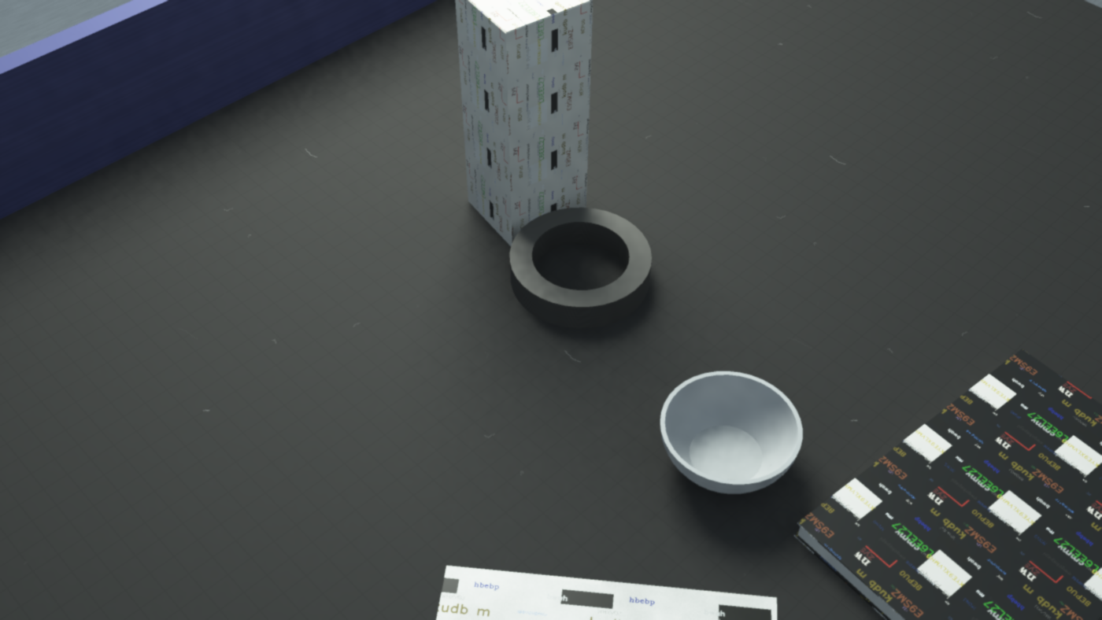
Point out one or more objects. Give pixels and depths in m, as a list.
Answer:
- bowl [730, 431]: 0.832 m

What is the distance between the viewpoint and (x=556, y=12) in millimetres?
829

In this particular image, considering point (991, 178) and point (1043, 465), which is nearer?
point (1043, 465)

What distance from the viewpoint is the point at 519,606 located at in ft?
2.438

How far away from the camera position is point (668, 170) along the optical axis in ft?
3.376

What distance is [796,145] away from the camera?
1.052m

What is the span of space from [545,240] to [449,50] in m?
0.296

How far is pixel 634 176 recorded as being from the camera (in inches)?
40.28

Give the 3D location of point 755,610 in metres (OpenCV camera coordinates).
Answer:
(0.127, 0.187, 0.742)

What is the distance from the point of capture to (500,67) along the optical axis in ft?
2.761

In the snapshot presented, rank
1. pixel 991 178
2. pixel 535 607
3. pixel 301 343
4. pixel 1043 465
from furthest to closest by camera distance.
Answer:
pixel 991 178, pixel 301 343, pixel 1043 465, pixel 535 607

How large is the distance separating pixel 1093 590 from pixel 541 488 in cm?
35.2

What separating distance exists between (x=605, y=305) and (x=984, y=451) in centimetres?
28.4

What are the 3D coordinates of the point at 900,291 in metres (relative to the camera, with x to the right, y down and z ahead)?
(0.274, -0.014, 0.930)

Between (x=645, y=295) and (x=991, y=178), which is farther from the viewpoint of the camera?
(x=991, y=178)

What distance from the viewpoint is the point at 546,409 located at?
0.850 m

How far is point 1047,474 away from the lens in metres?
0.794

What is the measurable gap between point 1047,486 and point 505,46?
469 mm
